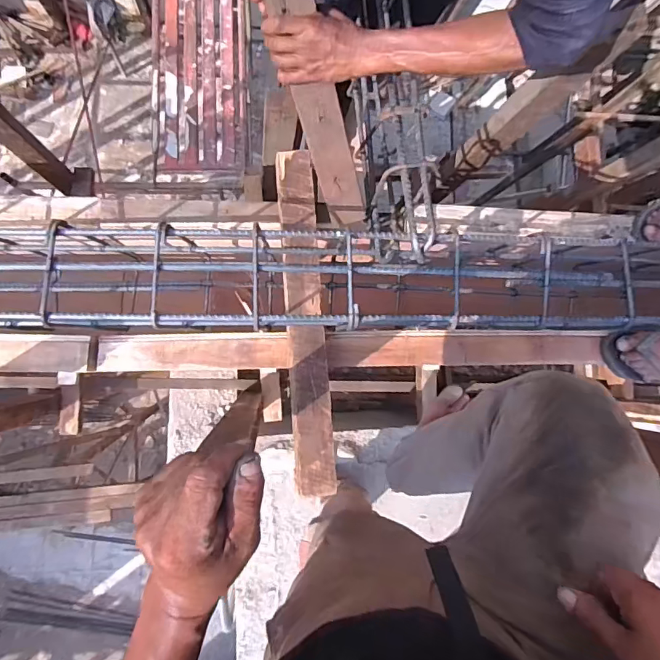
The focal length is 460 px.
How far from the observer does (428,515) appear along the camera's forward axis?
1.268 metres

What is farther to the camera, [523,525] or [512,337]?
[512,337]

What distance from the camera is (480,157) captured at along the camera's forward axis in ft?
3.737

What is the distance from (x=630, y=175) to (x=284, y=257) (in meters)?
1.021

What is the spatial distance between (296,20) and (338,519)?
76.8 centimetres

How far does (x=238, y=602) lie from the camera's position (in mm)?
1240

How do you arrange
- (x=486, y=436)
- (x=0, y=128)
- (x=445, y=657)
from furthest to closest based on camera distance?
(x=0, y=128), (x=486, y=436), (x=445, y=657)

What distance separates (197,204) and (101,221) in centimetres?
18.5

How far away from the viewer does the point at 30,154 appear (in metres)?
1.021

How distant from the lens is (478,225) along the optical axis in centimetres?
95.8

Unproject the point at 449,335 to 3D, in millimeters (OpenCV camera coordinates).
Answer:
(238, 7, 940)

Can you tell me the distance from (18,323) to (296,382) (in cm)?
50.5

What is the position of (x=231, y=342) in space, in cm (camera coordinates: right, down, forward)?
(-19.1, 2.1, 86.8)

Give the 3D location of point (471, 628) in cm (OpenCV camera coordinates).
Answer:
(12.5, 26.4, 43.5)

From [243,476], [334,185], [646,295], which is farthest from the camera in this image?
[646,295]

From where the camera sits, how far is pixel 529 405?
595 mm

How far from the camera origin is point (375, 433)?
1.332 m

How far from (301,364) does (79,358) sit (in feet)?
1.304

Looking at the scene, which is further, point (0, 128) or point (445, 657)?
point (0, 128)

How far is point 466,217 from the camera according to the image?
95.1 centimetres

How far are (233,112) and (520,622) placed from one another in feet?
8.029

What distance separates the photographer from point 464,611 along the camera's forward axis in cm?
44.7

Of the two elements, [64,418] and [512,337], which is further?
[64,418]
